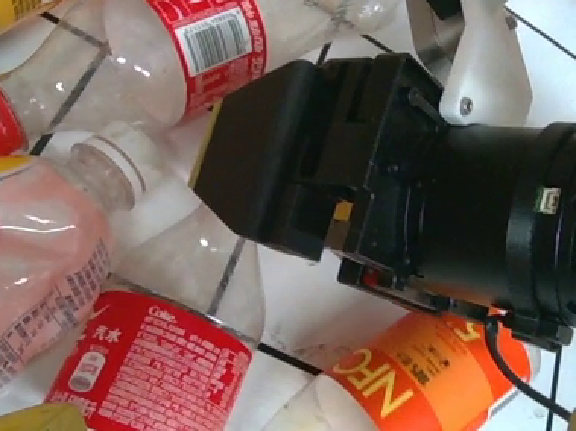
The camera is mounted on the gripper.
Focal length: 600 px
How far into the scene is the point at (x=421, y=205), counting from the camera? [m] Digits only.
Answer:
0.177
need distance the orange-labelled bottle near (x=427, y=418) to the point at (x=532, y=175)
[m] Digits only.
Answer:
0.116
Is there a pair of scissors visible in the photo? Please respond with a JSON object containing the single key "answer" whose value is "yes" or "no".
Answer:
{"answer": "no"}
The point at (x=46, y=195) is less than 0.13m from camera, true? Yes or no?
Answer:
No.
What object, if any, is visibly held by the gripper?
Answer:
No object visibly held
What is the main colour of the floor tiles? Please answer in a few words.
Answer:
White
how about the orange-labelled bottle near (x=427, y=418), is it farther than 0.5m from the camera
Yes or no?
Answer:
No.
